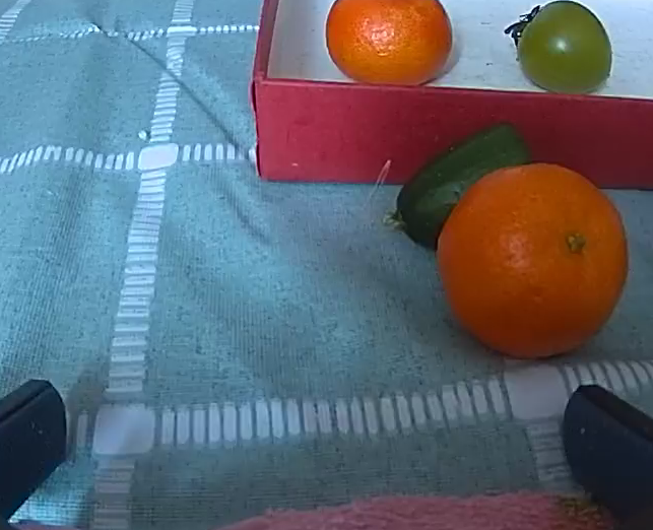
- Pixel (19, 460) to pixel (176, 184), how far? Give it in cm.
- Approximately 11.8 cm.
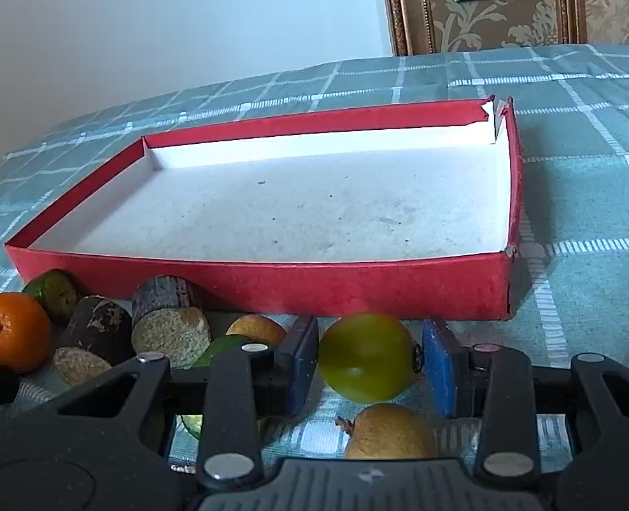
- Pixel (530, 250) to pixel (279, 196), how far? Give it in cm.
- Approximately 16.9 cm.
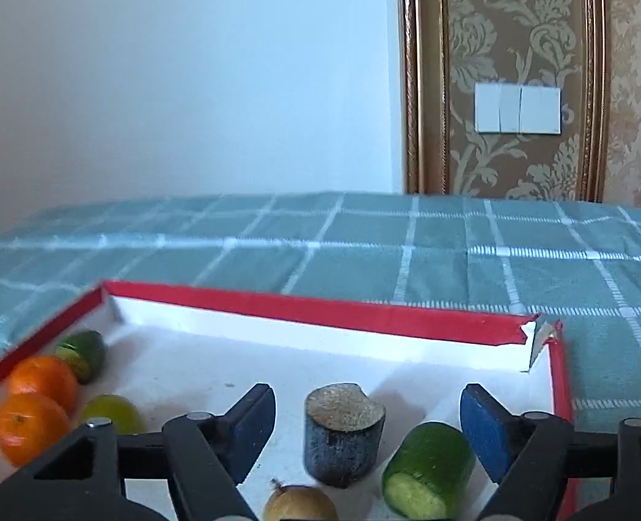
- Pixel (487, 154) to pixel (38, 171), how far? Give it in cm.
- Approximately 90.8 cm.
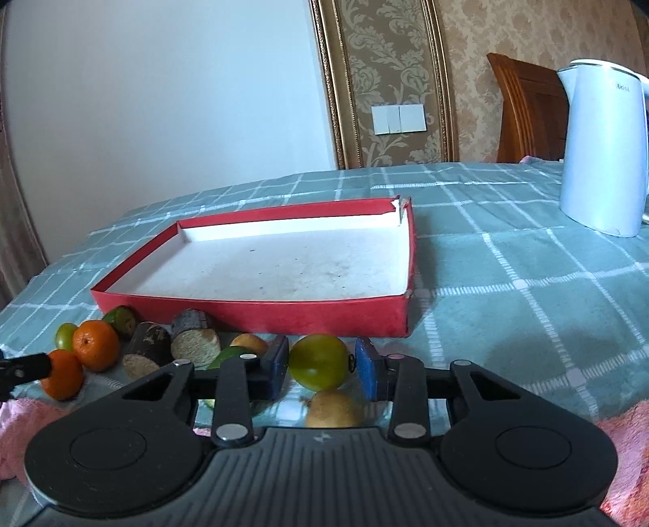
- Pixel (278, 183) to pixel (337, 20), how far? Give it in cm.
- Approximately 53.9 cm.
